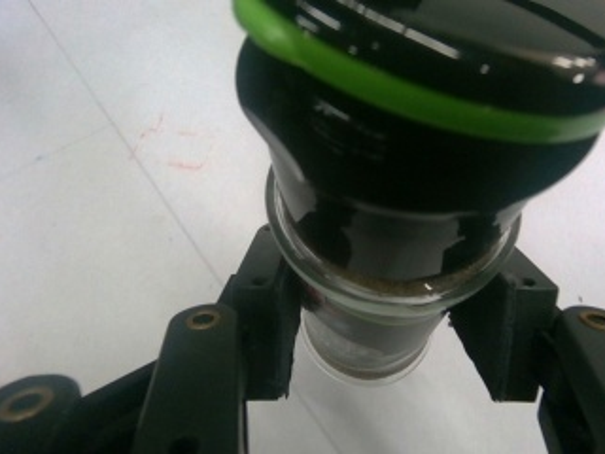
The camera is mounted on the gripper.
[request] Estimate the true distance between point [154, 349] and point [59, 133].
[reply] 14.9 cm
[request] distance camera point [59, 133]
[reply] 24.7 cm
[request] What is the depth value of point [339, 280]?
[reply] 6.4 cm
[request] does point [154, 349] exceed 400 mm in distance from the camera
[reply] nope
